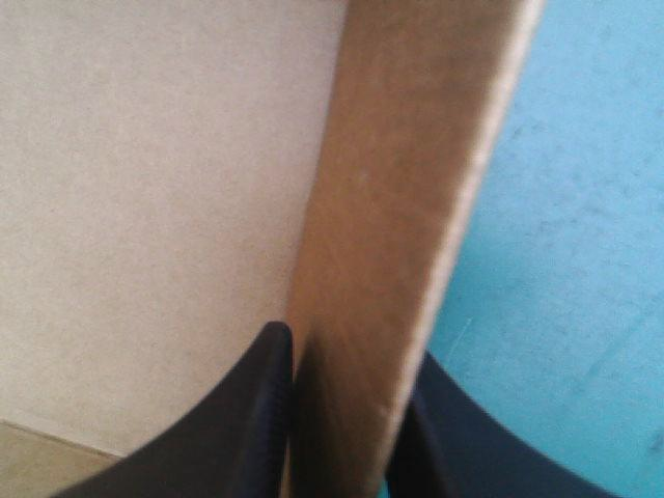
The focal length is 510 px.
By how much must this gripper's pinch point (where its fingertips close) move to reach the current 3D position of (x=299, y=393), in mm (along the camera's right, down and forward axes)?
(-9, 9, 4)

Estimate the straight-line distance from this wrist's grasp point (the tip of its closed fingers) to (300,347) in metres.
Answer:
0.016

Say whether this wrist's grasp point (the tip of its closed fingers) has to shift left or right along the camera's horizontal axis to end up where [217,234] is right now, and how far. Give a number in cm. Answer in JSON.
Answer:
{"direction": "left", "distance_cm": 4.0}

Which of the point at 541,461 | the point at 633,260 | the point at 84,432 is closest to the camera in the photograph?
the point at 541,461

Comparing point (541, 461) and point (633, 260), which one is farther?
point (633, 260)

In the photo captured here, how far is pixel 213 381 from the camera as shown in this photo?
184 millimetres

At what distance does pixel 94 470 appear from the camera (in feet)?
0.614

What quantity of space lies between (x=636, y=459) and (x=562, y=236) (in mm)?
79

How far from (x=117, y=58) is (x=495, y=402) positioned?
17.0 centimetres

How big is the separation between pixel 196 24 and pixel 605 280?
154 millimetres

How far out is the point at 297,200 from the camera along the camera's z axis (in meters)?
0.171

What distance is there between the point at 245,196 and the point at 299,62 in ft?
0.155

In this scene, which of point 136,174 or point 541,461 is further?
point 136,174

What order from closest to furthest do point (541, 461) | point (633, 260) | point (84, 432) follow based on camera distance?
point (541, 461) < point (633, 260) < point (84, 432)

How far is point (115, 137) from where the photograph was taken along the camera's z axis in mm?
175

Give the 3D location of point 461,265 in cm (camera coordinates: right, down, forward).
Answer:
(4.3, 1.3, 16.8)

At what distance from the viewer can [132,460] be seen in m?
0.066

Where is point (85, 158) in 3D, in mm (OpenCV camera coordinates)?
(-84, -23, 177)

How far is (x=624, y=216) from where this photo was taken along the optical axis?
0.159 metres

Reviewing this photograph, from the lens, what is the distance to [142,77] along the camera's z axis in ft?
0.561

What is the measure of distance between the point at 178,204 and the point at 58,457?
0.104 m

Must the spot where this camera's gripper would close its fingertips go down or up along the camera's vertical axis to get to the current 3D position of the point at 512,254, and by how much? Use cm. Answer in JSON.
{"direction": "up", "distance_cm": 2.3}

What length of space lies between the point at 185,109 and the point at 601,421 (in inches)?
6.74

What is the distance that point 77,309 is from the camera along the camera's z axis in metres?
0.186

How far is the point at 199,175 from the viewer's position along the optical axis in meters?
0.174

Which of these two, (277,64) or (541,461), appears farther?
(277,64)

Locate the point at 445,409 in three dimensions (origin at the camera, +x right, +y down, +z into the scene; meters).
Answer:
(0.018, 0.030, 0.083)
